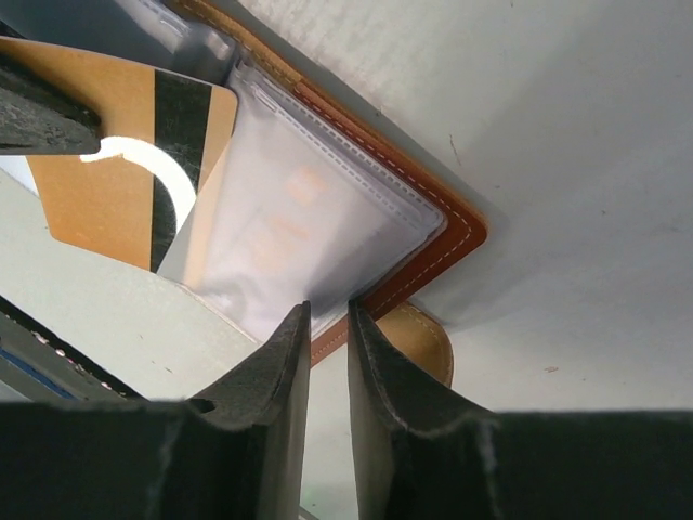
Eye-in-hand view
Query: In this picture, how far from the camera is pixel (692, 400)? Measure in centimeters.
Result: 13.1cm, roughly.
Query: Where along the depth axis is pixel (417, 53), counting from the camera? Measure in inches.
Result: I'd estimate 3.8in.
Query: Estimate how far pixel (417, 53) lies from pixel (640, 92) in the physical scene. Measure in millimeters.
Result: It's about 42mm.
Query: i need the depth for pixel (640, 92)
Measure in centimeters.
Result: 8.7cm, roughly.
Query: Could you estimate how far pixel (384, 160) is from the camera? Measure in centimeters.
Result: 11.0cm, roughly.
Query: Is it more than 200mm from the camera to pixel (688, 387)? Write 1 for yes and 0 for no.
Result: 0
